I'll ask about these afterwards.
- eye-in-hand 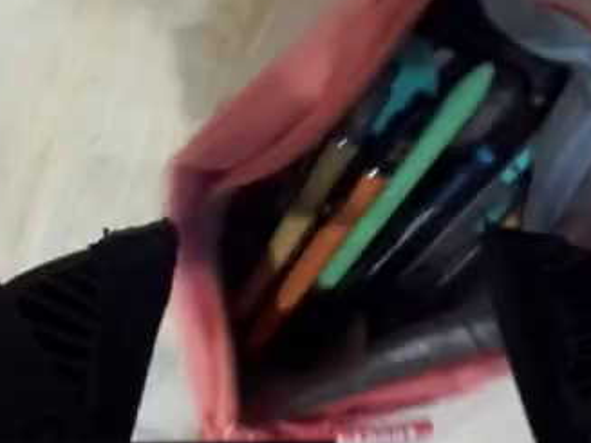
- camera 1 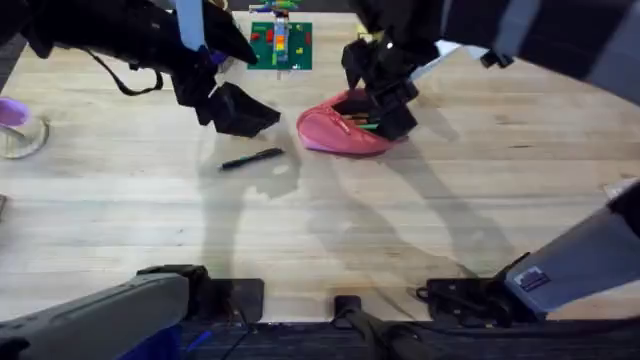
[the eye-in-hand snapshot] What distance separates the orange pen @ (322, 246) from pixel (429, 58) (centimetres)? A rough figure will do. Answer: About 8 cm, straight-line.
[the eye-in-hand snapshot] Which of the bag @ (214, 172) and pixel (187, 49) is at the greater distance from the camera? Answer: Pixel (187, 49), by depth.
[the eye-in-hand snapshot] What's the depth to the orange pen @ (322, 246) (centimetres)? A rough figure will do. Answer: I'd say 25 cm.
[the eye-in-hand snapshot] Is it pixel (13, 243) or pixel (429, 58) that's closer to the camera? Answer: That's pixel (429, 58).
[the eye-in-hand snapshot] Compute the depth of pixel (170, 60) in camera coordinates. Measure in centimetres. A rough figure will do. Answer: 27 cm, roughly.
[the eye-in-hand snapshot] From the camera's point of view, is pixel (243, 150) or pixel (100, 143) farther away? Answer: Pixel (100, 143) lies farther out.
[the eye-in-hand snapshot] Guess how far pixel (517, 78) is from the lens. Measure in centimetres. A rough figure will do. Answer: Close to 20 cm.
